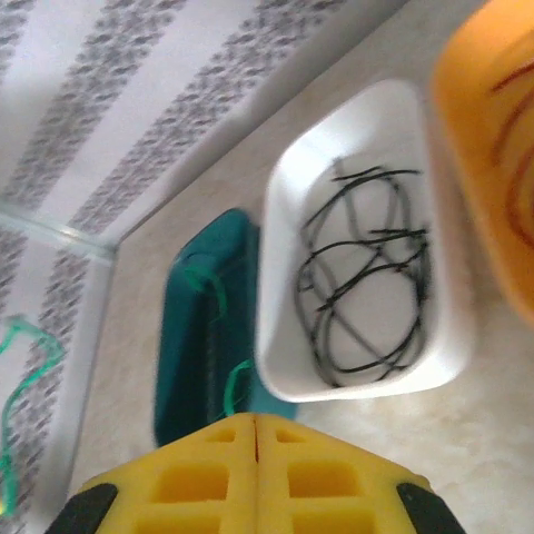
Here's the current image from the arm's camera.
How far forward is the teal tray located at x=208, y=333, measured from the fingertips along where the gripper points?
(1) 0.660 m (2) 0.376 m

(2)

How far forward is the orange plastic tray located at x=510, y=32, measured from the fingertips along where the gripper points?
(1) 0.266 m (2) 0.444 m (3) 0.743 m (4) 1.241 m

(1)

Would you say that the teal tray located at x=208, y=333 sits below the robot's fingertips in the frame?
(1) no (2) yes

(1)

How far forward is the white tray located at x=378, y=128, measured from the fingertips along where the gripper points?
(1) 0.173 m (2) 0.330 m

(2)

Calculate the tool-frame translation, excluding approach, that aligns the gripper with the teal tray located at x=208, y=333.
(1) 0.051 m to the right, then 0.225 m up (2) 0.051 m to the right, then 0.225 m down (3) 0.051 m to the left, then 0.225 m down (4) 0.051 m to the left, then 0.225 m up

(3)

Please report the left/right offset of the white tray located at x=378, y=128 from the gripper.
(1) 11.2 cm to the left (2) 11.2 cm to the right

(2)

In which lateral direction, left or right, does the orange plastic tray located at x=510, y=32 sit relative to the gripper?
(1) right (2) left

(1)

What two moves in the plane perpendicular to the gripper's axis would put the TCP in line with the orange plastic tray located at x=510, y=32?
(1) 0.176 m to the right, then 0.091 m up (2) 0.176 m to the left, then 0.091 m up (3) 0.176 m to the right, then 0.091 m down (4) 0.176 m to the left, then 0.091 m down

(1)

